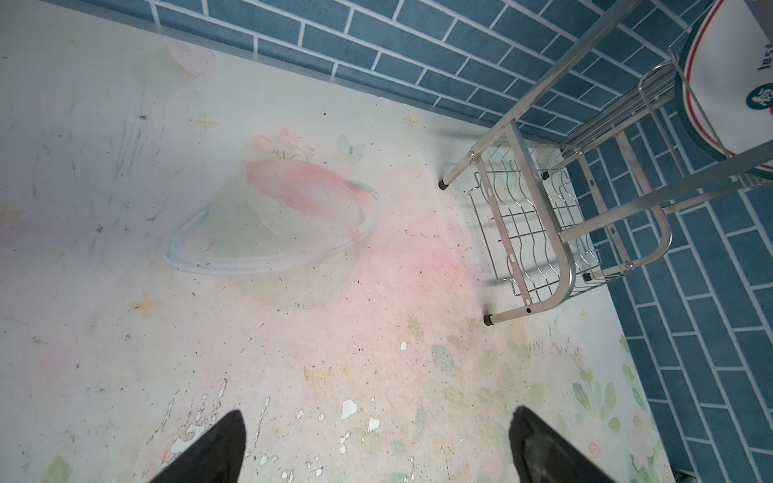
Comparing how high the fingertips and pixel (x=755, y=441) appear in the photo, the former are higher.
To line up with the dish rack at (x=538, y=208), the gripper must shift right.
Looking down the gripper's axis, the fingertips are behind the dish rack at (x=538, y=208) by 245 millimeters.
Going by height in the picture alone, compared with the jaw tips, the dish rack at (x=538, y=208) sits higher.
